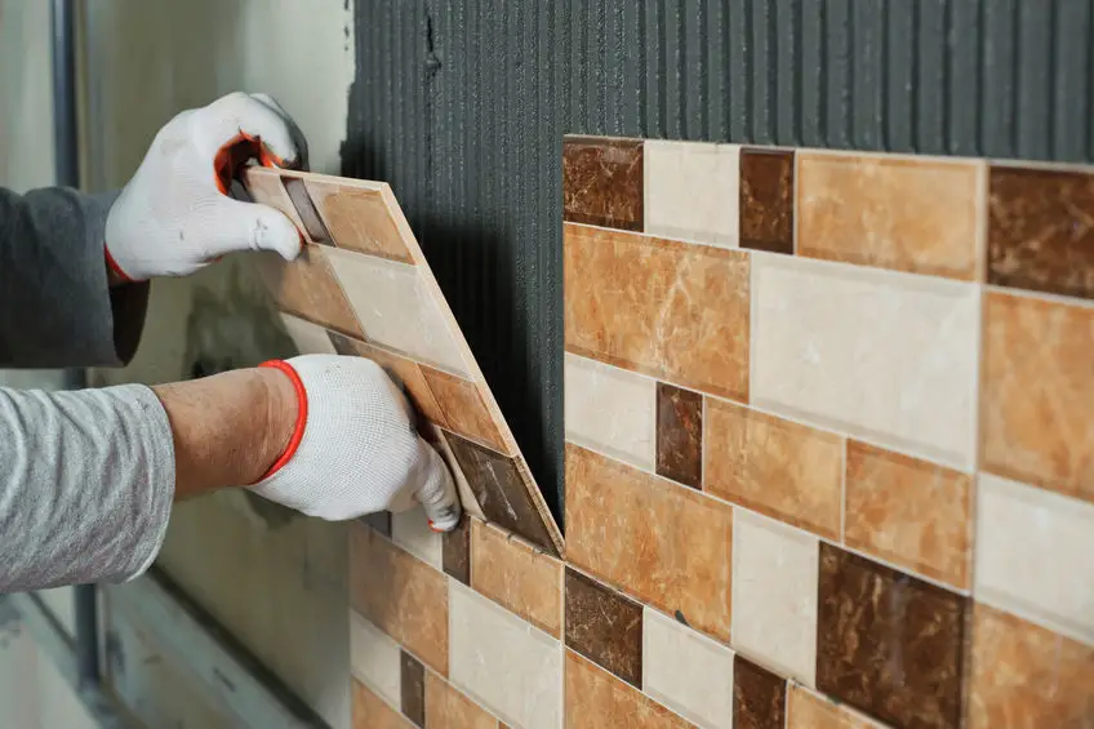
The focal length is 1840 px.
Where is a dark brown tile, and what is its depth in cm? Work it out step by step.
Pixel: (889, 641)
Edges: (821, 543), (955, 728)
Apparent size = √((955 − 821)² + (728 − 543)²) = 228 px
Actual size ≈ 13.1 cm
Distance from the camera = focal length × actual size ÷ apparent size = 1840 × 13.1 ÷ 228 = 105.7 cm
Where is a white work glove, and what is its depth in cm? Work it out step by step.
Pixel: (356, 448)
Edges: (266, 365), (447, 530)
Apparent size = √((447 − 266)² + (530 − 365)²) = 245 px
Actual size ≈ 18.4 cm
Distance from the camera = focal length × actual size ÷ apparent size = 1840 × 18.4 ÷ 245 = 138.2 cm
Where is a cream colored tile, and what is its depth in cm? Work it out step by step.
Pixel: (868, 352)
Edges: (752, 301), (974, 404)
Apparent size = √((974 − 752)² + (404 − 301)²) = 245 px
Actual size ≈ 13.9 cm
Distance from the camera = focal length × actual size ÷ apparent size = 1840 × 13.9 ÷ 245 = 104.4 cm
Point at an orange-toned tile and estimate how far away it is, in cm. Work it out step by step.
Pixel: (649, 539)
Edges: (566, 470), (729, 601)
Apparent size = √((729 − 566)² + (601 − 470)²) = 209 px
Actual size ≈ 14.0 cm
Distance from the camera = focal length × actual size ÷ apparent size = 1840 × 14.0 ÷ 209 = 123.3 cm
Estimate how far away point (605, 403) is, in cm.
125.9
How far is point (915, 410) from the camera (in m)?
1.024
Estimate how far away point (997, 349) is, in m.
0.975
